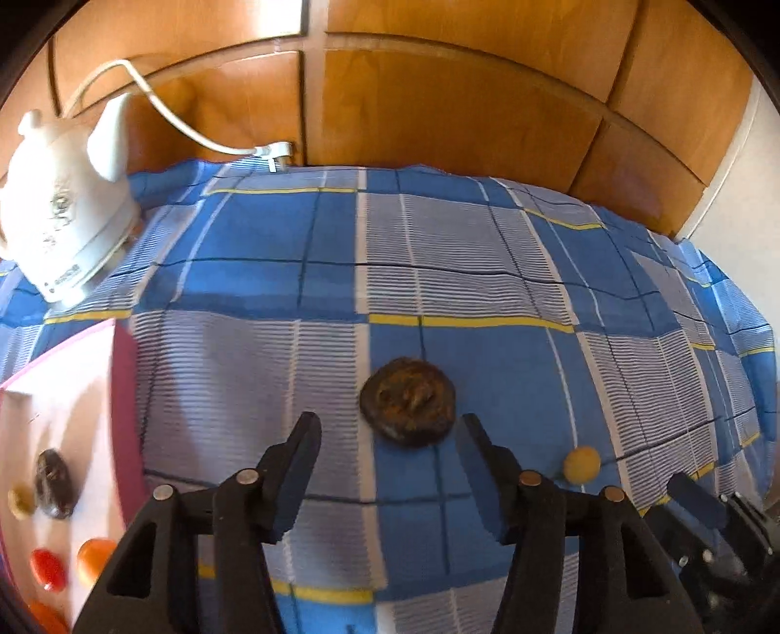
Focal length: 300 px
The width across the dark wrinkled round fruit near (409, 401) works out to 4.7 centimetres.
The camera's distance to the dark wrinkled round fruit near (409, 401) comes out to 13.9 centimetres.
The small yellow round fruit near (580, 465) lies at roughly 13.4 centimetres from the camera.
